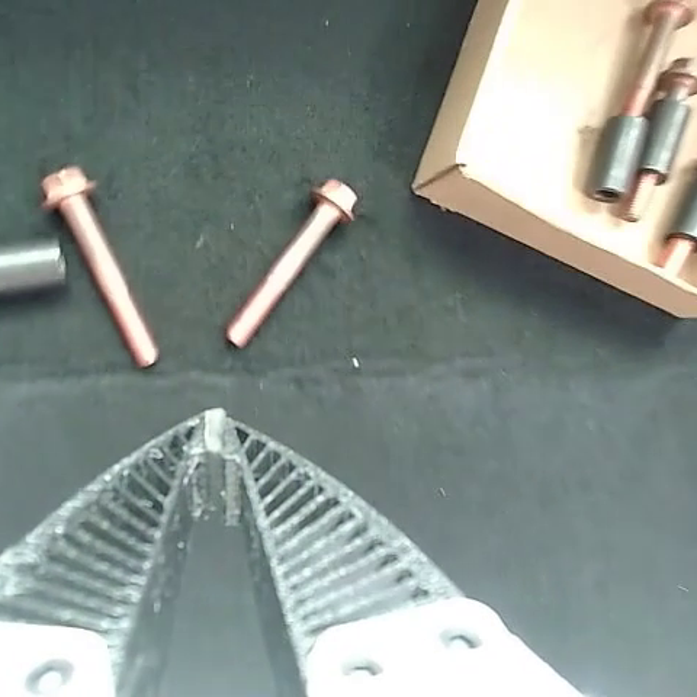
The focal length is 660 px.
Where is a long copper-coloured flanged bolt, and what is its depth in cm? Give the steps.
Position in the image: (100, 265)
Edges: (57, 172), (157, 349)
Size in the image = sqrt((157 - 57)^2 + (349 - 172)^2) = 203 px
Actual size ≈ 6.7 cm
Distance = focal length * actual size / size in the image = 660 * 6.7 / 203 = 21.8 cm
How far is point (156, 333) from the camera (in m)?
0.234
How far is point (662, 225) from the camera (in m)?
0.277
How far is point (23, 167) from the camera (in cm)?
22.6
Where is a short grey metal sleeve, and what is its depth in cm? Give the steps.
Position in the image: (10, 270)
Edges: (5, 248), (14, 293)
Size in the image = sqrt((14 - 5)^2 + (293 - 248)^2) = 46 px
Actual size ≈ 1.5 cm
Distance = focal length * actual size / size in the image = 660 * 1.5 / 46 = 21.5 cm
